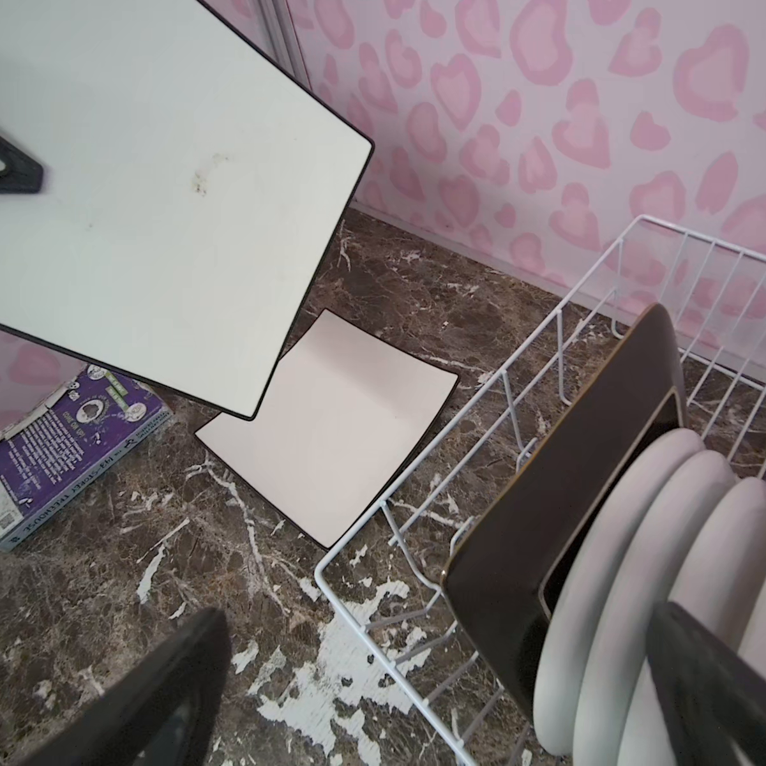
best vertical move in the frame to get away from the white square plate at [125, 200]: down
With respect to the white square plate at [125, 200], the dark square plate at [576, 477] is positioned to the right in the frame.
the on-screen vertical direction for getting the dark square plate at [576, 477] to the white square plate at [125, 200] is up
